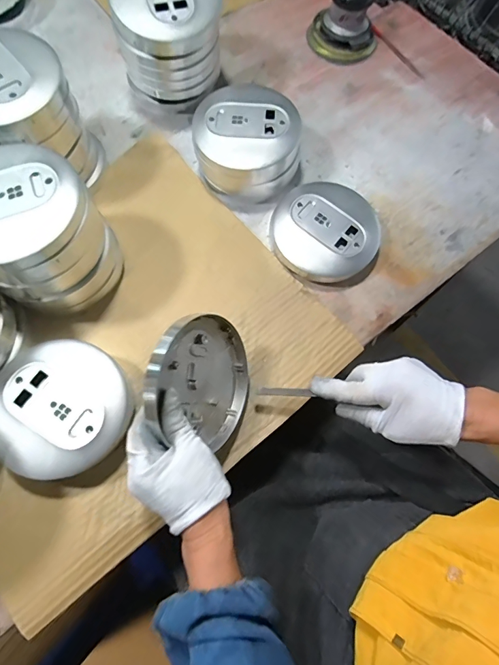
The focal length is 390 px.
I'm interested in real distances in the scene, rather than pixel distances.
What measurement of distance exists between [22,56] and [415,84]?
0.548 meters

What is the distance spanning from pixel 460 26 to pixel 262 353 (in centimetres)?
112.6

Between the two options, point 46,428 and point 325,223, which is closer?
point 46,428

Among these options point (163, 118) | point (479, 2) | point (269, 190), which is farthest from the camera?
point (479, 2)

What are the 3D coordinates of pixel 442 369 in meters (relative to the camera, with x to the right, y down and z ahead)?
(0.593, 0.114, 1.210)

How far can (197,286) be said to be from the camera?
1.617ft

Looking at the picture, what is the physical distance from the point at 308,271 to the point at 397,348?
77.5 cm

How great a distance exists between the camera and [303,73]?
0.629 metres

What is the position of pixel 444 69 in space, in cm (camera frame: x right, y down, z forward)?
(31.4, -42.3, 62.8)

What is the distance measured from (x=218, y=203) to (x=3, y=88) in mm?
259

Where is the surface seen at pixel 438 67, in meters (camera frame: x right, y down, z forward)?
(0.304, -0.427, 0.631)

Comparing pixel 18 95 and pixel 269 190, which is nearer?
pixel 18 95

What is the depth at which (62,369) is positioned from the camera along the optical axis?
402 millimetres

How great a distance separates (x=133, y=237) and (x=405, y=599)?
46.2 cm

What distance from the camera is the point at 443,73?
24.57 inches

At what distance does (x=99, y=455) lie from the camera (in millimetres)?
381

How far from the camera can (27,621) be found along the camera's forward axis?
377 millimetres

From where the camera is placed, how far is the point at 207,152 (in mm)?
482

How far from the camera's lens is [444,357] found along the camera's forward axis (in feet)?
3.966

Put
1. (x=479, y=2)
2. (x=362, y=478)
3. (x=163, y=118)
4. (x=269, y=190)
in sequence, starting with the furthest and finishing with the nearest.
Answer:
(x=479, y=2) → (x=163, y=118) → (x=269, y=190) → (x=362, y=478)

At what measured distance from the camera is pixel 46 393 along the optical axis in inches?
15.44

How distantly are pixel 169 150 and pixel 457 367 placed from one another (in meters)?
1.061

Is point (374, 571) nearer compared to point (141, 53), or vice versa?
point (374, 571)
